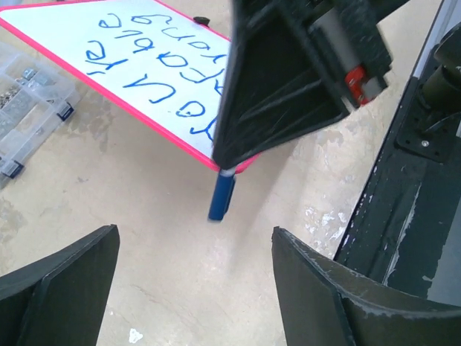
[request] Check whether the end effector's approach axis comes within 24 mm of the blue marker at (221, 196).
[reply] no
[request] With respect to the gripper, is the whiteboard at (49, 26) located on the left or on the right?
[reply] left
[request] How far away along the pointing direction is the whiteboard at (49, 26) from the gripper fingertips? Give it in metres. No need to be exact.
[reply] about 0.30 m
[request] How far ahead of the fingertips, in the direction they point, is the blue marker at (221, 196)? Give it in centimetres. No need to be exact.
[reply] about 6 cm
